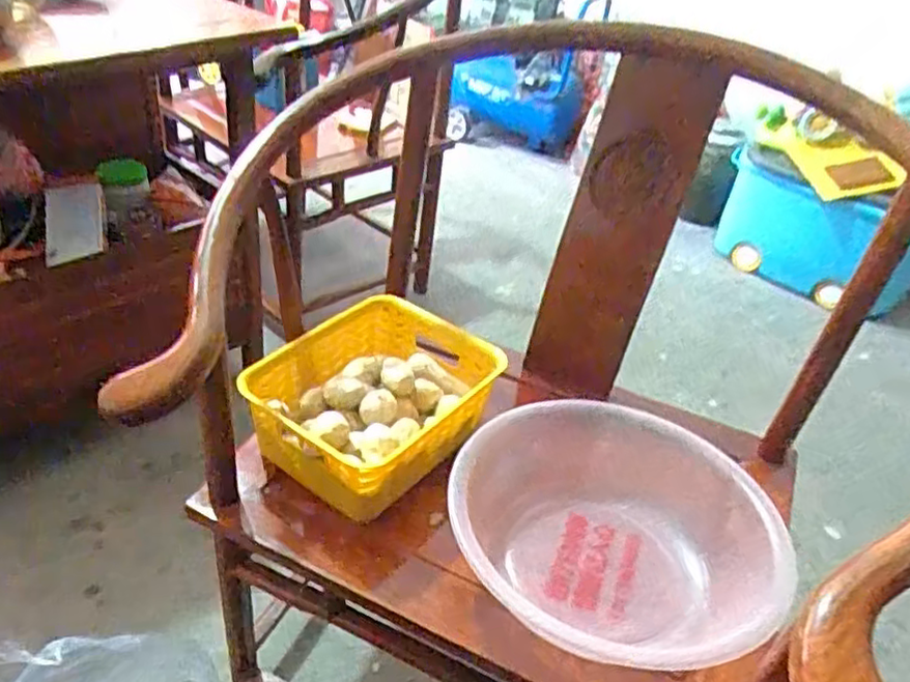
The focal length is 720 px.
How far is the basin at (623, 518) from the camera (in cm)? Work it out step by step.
Opposite edges: (452, 535), (790, 535)
Actual size: about 32.3 cm
Size in pixels = 790 - 452 = 338 px
Distance from the camera = focal length * actual size / size in pixels = 720 * 32.3 / 338 = 68.8 cm
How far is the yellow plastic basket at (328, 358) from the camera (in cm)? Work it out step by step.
Opposite edges: (283, 473), (457, 326)
Actual size: about 25.8 cm
Size in pixels = sqrt((457 - 283)^2 + (473 - 326)^2) = 228 px
Distance from the camera = focal length * actual size / size in pixels = 720 * 25.8 / 228 = 81.5 cm
